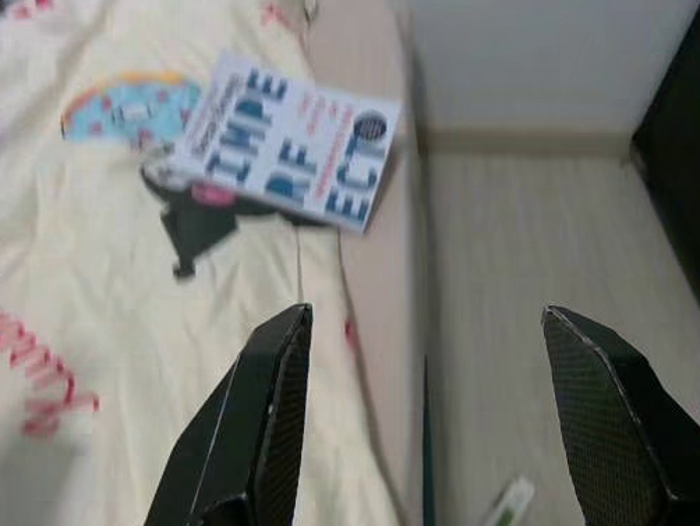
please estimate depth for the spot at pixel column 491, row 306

Approximately 96.8 centimeters.

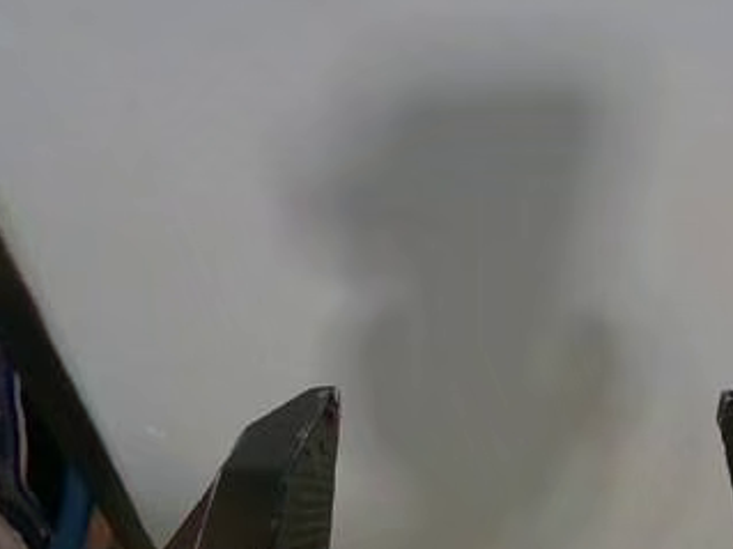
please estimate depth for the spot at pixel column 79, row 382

Approximately 36.3 centimeters.

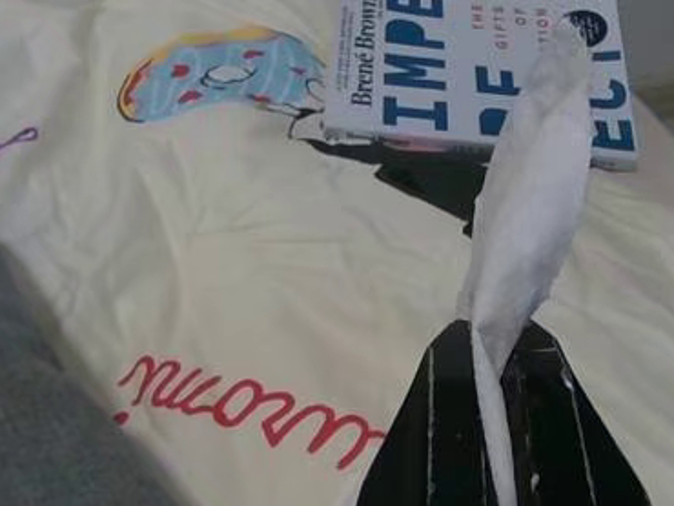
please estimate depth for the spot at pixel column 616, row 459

Approximately 7.2 centimeters.

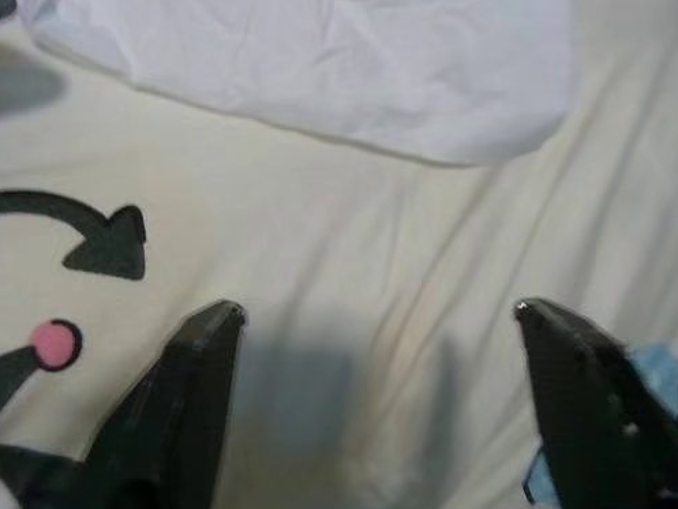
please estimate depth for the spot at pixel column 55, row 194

Approximately 14.8 centimeters.

